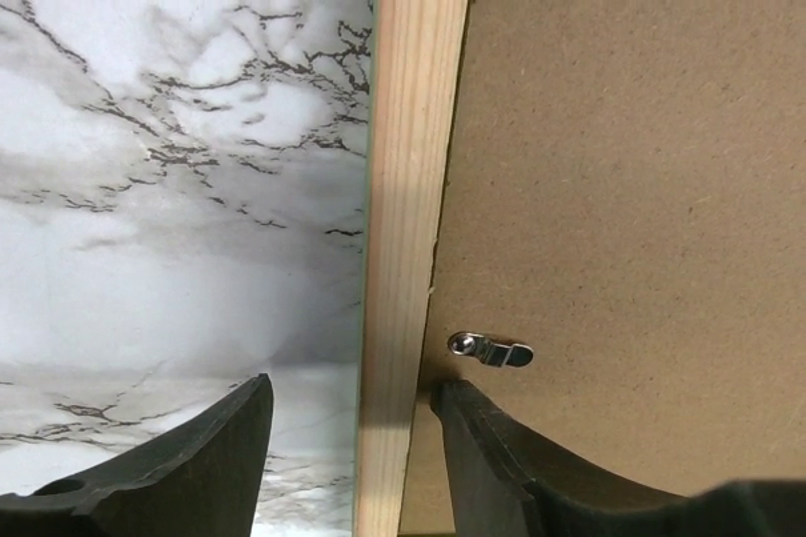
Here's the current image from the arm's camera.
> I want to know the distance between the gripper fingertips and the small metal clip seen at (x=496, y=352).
4.0 cm.
